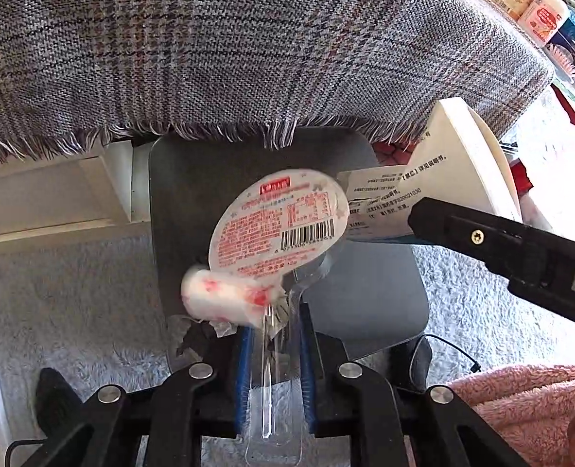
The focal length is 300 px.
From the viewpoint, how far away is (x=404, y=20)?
5.89 inches

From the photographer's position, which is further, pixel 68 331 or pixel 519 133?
pixel 519 133

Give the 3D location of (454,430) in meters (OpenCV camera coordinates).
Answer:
(0.039, 0.045, 0.050)

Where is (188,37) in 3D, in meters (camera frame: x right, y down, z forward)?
(-0.054, -0.112, 0.137)

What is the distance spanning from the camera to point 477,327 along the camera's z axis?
1.634 feet

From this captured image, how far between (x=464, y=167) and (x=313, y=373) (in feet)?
0.33

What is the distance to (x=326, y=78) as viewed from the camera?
19.5 centimetres

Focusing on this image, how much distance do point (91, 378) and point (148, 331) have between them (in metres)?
0.11

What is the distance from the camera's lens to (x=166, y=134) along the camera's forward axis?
0.21 metres

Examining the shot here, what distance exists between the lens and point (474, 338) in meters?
0.49

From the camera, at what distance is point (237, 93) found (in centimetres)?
18.9

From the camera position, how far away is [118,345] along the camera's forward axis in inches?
13.24

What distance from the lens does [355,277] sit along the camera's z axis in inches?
8.34

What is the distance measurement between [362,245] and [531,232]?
0.15 meters

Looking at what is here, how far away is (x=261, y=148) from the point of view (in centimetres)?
23.8

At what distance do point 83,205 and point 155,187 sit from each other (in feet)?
0.63

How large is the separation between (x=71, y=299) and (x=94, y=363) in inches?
3.84

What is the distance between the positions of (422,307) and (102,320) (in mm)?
385

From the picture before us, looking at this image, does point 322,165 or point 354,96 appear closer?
point 354,96

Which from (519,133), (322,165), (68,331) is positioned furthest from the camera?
(519,133)

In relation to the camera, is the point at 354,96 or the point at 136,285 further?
the point at 136,285

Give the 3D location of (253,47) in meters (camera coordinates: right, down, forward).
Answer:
(-0.020, -0.113, 0.157)

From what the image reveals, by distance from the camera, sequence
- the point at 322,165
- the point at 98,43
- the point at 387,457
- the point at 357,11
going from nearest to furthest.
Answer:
1. the point at 387,457
2. the point at 98,43
3. the point at 357,11
4. the point at 322,165
